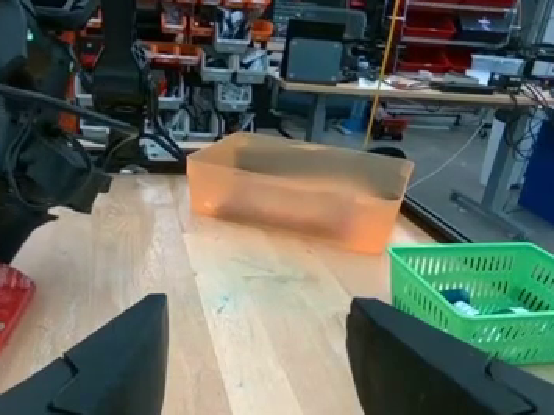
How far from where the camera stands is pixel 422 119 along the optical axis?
15.904 feet

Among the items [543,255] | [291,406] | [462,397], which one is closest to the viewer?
[462,397]

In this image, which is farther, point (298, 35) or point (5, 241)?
point (298, 35)

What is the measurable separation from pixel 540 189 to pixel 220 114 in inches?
77.63

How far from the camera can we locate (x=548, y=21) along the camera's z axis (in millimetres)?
4594

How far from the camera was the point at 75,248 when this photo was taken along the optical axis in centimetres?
50.5

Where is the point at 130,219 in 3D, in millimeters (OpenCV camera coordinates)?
(-179, 14, 595)

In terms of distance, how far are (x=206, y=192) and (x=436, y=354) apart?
21.28 inches

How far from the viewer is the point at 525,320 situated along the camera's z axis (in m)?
0.390

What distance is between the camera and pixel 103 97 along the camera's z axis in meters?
0.661

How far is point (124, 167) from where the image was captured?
2.448 ft

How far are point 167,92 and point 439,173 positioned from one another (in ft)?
7.048

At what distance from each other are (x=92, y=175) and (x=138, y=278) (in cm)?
12.3

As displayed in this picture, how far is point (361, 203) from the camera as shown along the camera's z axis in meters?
0.559

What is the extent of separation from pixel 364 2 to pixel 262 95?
1.538 meters

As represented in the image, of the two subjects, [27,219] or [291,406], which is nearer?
[291,406]

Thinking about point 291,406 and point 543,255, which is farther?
point 543,255

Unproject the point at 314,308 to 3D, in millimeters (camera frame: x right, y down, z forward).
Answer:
(32, 91, 463)

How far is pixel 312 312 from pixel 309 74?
210.1 cm

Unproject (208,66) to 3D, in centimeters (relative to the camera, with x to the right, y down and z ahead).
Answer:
(-32.9, -66.4, 237.7)

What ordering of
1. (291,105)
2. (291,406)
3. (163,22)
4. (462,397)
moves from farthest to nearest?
(291,105) > (163,22) > (291,406) > (462,397)

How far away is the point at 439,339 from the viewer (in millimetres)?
84

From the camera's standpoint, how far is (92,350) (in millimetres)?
73
